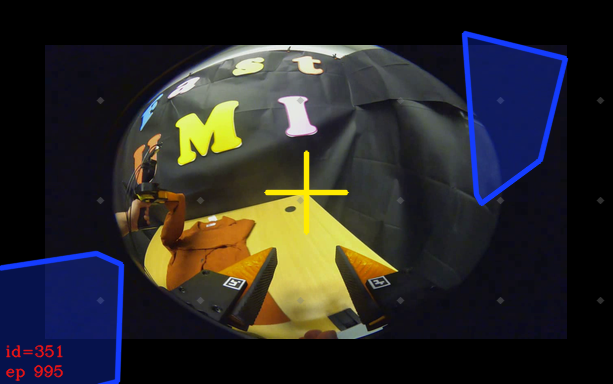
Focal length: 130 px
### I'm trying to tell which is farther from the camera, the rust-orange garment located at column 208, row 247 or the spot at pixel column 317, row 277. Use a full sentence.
It would be the rust-orange garment located at column 208, row 247.

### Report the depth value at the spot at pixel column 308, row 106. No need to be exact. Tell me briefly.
Roughly 613 mm from the viewpoint.

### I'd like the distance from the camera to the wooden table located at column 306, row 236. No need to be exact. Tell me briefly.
I'd estimate 499 mm.

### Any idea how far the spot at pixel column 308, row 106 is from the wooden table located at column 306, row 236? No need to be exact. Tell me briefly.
That's roughly 795 mm.

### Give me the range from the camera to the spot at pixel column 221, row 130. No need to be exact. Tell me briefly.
Roughly 488 mm.

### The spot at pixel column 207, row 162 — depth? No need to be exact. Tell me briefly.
It's 522 mm away.

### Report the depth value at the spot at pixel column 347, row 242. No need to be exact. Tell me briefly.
About 443 mm from the camera.

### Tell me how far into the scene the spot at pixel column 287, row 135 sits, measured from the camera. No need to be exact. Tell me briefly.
It's about 646 mm away.

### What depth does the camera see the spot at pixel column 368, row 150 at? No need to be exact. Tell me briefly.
Roughly 723 mm from the viewpoint.

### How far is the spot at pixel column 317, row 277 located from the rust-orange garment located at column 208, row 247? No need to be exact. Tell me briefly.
Around 459 mm.

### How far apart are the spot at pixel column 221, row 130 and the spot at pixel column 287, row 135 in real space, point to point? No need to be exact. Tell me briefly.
They're about 361 mm apart.

